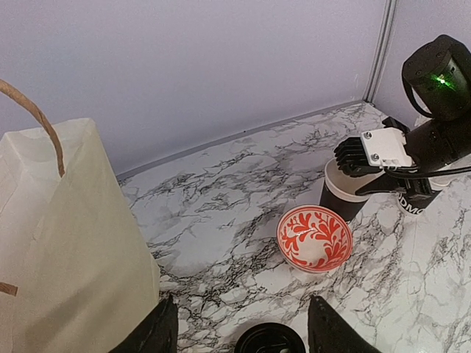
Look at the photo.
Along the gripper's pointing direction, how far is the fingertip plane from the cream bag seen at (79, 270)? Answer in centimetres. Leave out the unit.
3.3
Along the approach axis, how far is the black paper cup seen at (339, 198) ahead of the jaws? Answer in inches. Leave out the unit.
9.6
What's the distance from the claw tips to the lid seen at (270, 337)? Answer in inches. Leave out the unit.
9.5
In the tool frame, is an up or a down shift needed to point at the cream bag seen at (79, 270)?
down
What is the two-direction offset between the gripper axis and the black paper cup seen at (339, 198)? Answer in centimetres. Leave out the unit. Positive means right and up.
(+14.5, -8.0)
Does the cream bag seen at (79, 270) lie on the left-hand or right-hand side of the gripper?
left
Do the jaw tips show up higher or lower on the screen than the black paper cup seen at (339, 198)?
lower
